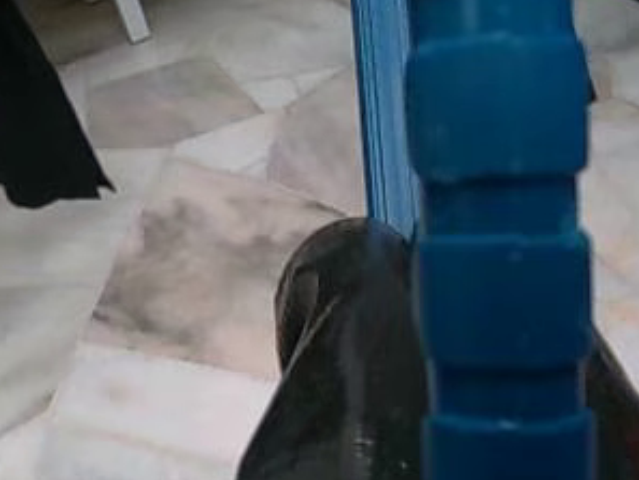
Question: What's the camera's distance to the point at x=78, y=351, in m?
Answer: Roughly 1.055 m from the viewpoint.

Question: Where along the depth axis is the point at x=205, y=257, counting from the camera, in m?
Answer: That's 1.140 m.

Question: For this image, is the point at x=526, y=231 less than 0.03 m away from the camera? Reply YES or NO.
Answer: NO.

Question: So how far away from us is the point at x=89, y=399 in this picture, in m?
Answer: Roughly 0.996 m from the viewpoint.

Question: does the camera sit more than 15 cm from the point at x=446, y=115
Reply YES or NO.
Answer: NO.

